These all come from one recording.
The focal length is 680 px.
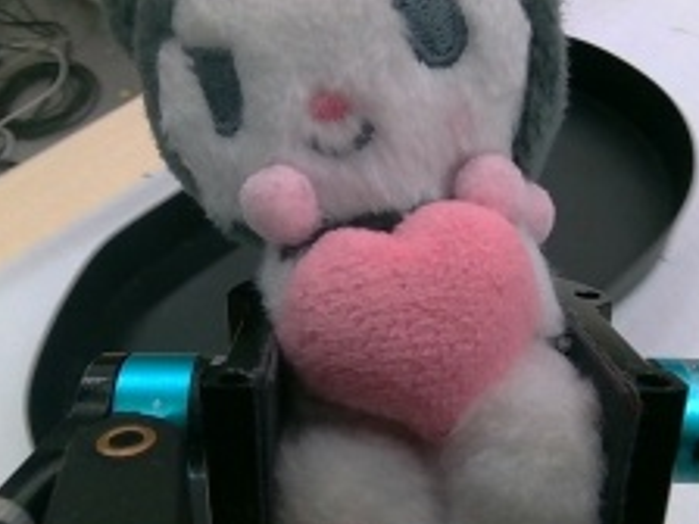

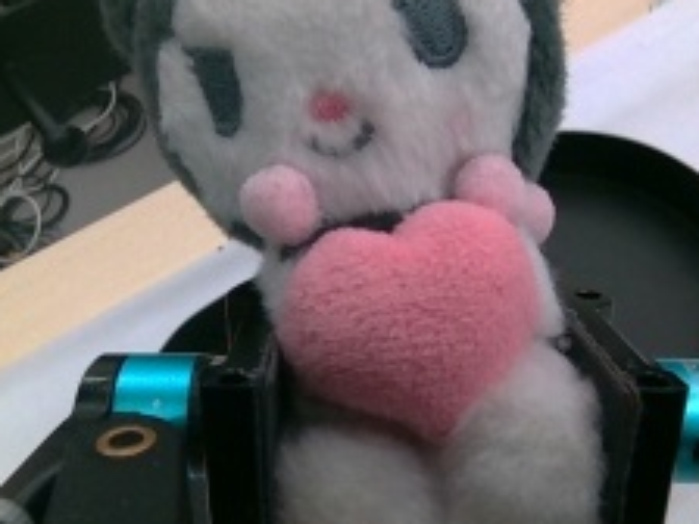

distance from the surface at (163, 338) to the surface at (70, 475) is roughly 10.8 in
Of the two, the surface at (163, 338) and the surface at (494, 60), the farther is the surface at (163, 338).
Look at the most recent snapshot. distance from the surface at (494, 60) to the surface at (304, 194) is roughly 0.9 in
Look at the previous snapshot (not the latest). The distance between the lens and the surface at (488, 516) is 2.8 in.
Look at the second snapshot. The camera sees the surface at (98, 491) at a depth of 2.4 in.
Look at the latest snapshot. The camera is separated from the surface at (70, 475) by 2.5 in.
